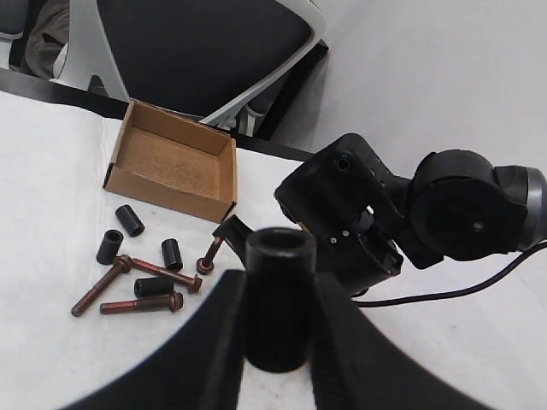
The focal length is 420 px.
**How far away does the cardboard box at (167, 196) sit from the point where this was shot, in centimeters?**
About 49.7cm

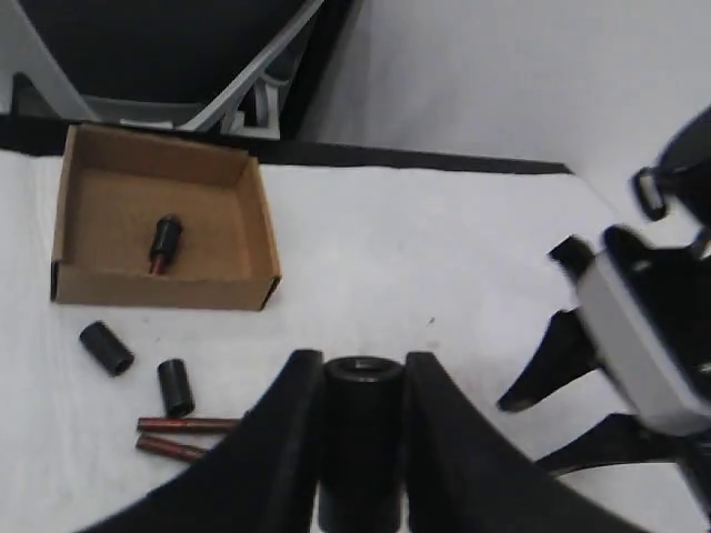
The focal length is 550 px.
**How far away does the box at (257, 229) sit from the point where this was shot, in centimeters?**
About 46.9cm

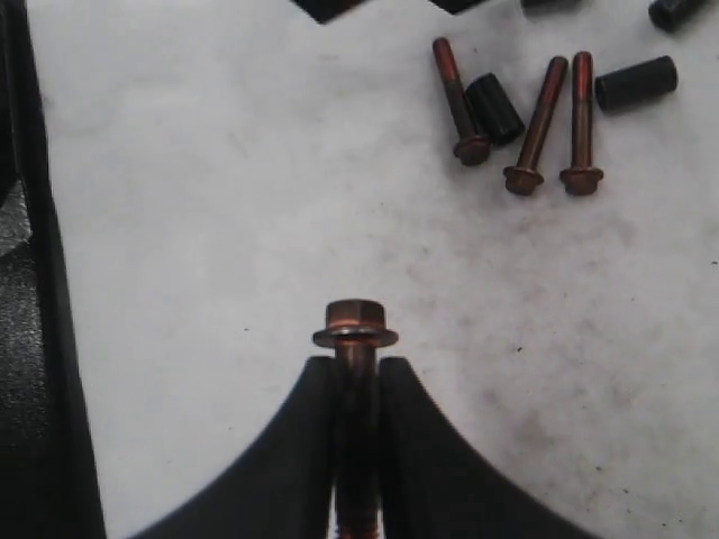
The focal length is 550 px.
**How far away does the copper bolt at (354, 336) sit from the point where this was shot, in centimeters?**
About 11.0cm

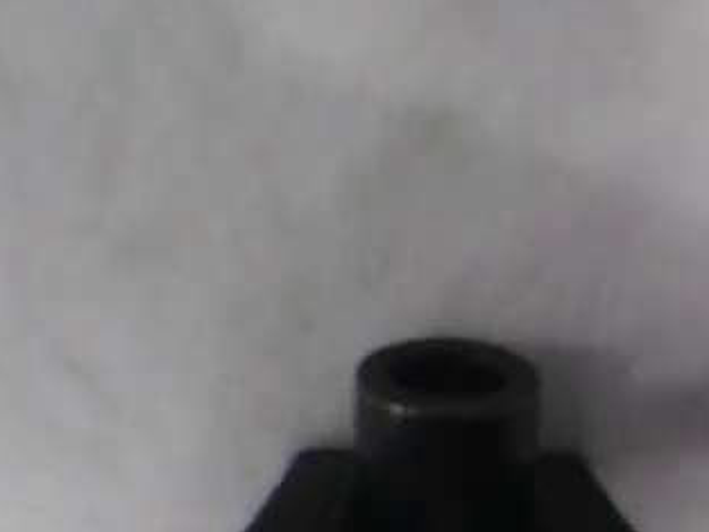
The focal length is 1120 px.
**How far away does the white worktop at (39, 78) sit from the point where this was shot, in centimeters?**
About 10.6cm

